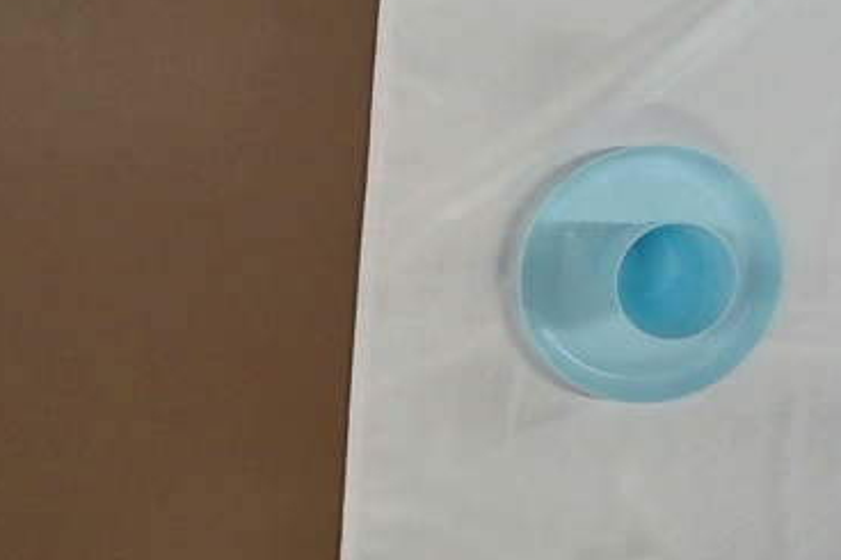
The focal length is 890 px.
object width the blue plate near (652, 252) (mm) = 184
the blue plate near (652, 252) depth estimate (mm) = 623
